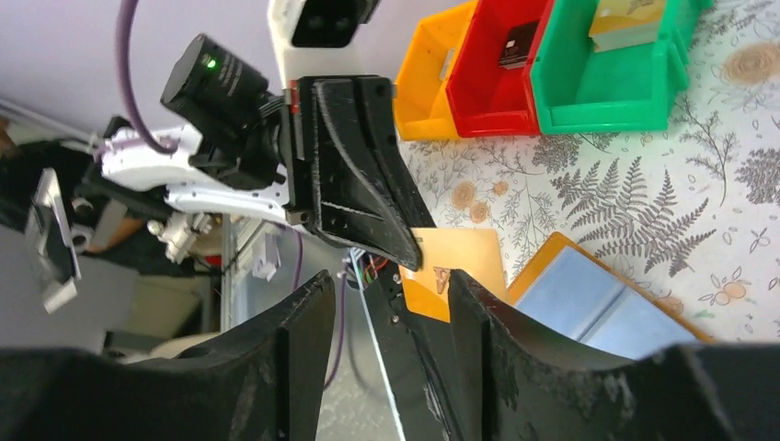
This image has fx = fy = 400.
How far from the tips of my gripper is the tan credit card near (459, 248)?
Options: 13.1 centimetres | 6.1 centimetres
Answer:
6.1 centimetres
